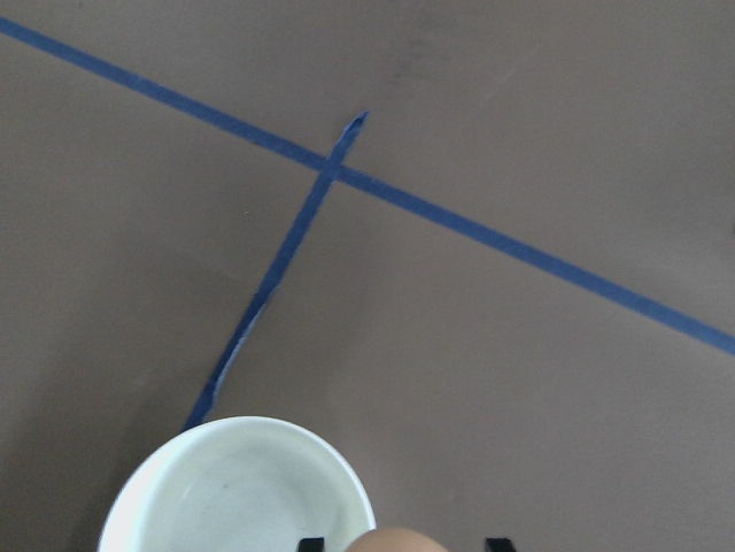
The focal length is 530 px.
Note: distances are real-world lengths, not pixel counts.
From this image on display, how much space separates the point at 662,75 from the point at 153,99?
1.036ft

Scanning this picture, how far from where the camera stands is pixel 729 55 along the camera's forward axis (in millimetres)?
336

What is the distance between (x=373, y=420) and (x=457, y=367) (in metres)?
0.05

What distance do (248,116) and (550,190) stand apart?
187 millimetres

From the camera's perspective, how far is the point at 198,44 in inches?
13.20

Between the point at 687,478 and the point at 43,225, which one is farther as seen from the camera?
the point at 43,225

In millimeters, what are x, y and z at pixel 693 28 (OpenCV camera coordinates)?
(208, -160, 339)

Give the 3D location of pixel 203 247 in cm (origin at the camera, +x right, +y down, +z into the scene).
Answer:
(-9.4, -1.8, 30.7)

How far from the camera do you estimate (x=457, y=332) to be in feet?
0.98

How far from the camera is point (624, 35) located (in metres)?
0.34

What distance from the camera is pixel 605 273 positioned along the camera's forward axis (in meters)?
0.31

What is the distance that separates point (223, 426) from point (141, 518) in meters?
0.06

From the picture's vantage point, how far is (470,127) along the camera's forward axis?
32.5 centimetres

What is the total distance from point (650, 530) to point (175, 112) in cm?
35.6

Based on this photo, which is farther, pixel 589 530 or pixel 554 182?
pixel 554 182

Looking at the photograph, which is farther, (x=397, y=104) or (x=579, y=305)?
(x=397, y=104)

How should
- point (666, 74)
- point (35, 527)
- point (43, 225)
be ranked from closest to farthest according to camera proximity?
point (35, 527) < point (43, 225) < point (666, 74)

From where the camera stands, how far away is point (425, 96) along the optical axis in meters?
0.33

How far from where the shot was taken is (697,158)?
0.32 m

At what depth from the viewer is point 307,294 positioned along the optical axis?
302mm

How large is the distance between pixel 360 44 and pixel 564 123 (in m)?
0.14

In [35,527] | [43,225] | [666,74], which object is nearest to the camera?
[35,527]

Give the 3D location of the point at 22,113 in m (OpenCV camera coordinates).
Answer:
(-0.211, -0.101, 0.325)
